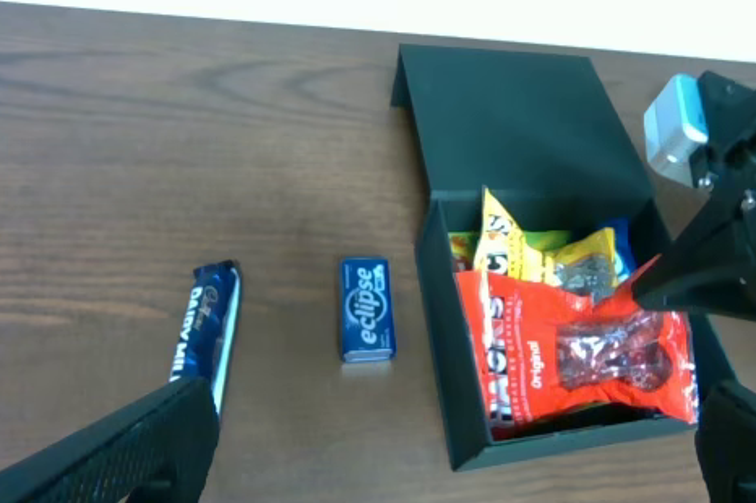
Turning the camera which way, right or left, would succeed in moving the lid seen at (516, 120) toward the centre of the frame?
right
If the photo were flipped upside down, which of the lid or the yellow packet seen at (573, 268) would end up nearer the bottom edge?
the lid
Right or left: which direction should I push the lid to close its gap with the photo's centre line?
left
